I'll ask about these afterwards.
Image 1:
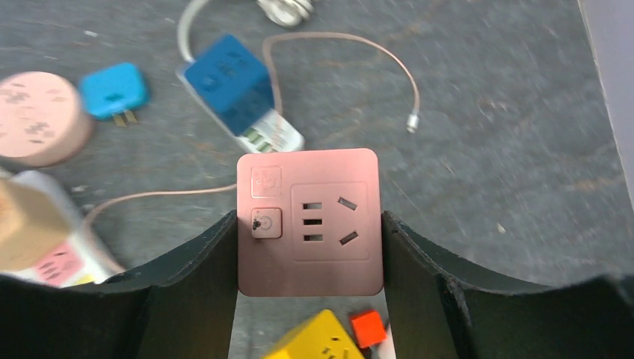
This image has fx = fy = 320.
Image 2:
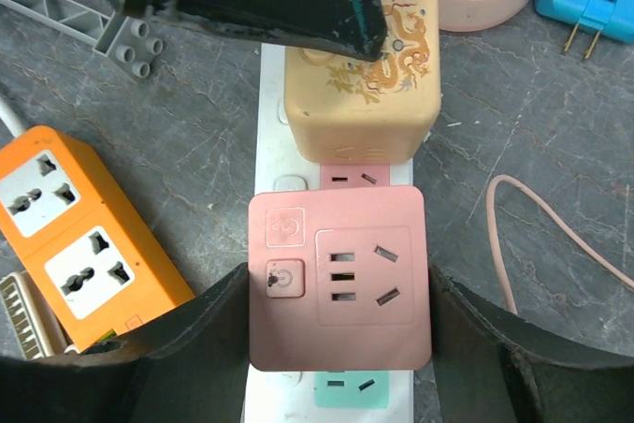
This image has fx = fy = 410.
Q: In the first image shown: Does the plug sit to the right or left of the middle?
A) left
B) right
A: A
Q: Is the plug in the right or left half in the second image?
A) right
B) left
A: A
